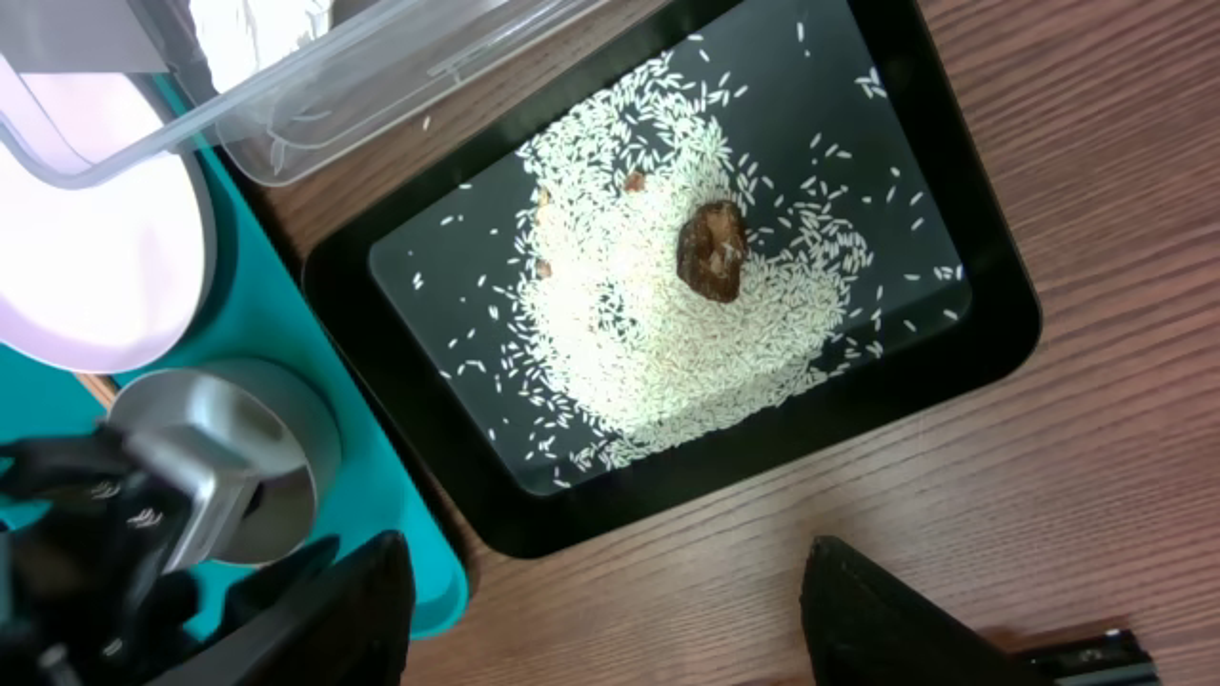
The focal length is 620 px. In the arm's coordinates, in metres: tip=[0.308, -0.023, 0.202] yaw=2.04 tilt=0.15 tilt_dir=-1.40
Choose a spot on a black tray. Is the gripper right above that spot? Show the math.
Black tray: at (530, 521)
Where the gripper would land: (673, 251)
Error right in the picture ≈ -0.070 m
Error up in the picture ≈ -0.151 m
Picture right, in the arm's axes = (cos(yaw), sin(yaw)) = (cos(2.04), sin(2.04)) = (-0.452, 0.892)
Picture up, in the arm's axes = (-sin(yaw), cos(yaw)) = (-0.892, -0.452)
Move = error right · picture right + error up · picture up = -0.070 · (-0.452, 0.892) + (-0.151) · (-0.892, -0.452) = (0.166, 0.006) m
Goal = tip + move = (0.308, -0.023) + (0.166, 0.006) = (0.474, -0.017) m
Length of the move = √(0.166² + 0.006²) = 0.166 m
Lined up (within 0.02 m)? 0.166 ≥ 0.02, so no
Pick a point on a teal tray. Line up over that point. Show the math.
Teal tray: at (256, 322)
Where the gripper would land: (673, 251)
Error right in the picture ≈ -0.226 m
Error up in the picture ≈ -0.052 m
Picture right, in the arm's axes = (cos(yaw), sin(yaw)) = (cos(2.04), sin(2.04)) = (-0.452, 0.892)
Picture up, in the arm's axes = (-sin(yaw), cos(yaw)) = (-0.892, -0.452)
Move = error right · picture right + error up · picture up = -0.226 · (-0.452, 0.892) + (-0.052) · (-0.892, -0.452) = (0.149, -0.178) m
Goal = tip + move = (0.308, -0.023) + (0.149, -0.178) = (0.457, -0.201) m
Length of the move = √(0.149² + (-0.178)²) = 0.232 m
Already lined up (within 0.02 m)? 0.232 ≥ 0.02, so no
